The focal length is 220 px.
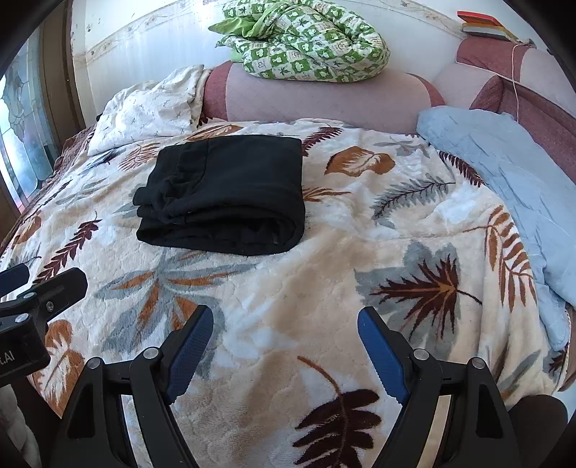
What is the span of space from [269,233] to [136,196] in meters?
0.153

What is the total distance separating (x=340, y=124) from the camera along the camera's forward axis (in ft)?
1.704

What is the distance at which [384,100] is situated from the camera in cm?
47.3

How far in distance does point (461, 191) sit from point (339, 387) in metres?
0.348

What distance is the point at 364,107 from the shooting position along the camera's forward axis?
49.7cm

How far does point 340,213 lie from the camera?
207 mm

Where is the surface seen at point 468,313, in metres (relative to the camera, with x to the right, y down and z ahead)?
(0.179, 0.062, 0.152)

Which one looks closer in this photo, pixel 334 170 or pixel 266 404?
pixel 266 404

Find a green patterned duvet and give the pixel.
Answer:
(306, 40)

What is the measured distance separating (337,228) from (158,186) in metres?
0.191

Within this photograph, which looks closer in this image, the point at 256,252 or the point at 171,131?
the point at 256,252

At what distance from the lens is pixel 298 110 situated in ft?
1.729

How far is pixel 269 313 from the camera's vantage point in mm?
158

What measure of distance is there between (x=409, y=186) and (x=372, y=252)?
18.5 centimetres

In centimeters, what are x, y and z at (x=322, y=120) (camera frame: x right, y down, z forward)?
(10.3, -35.2, 53.1)

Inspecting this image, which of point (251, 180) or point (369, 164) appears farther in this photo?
point (369, 164)

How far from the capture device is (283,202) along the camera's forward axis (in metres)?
0.174

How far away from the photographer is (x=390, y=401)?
113mm

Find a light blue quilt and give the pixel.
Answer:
(504, 173)
